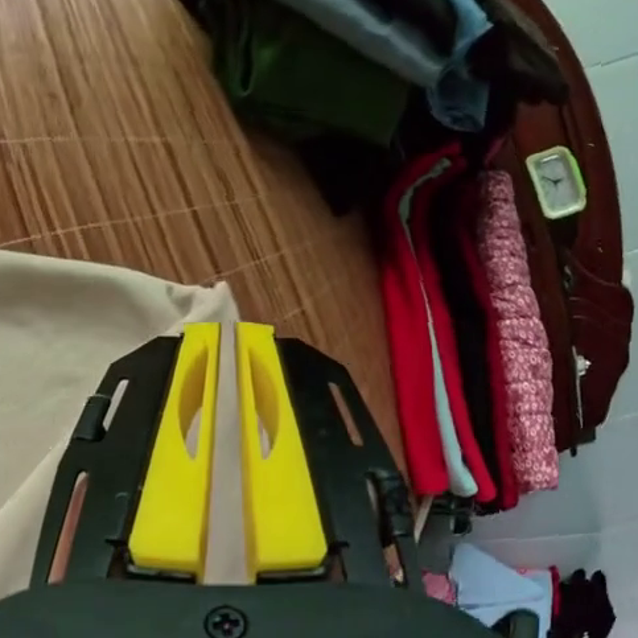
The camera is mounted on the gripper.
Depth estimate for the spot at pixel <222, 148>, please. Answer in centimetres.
33.3 centimetres.
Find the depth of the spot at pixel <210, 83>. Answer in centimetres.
Approximately 34.5 centimetres.
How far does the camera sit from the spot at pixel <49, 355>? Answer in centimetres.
It's 15.3 centimetres away.
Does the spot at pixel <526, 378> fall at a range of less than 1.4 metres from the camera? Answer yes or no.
yes
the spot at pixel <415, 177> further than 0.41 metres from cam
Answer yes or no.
yes
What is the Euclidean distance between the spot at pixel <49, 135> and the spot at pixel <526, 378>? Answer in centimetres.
It's about 72.3 centimetres.
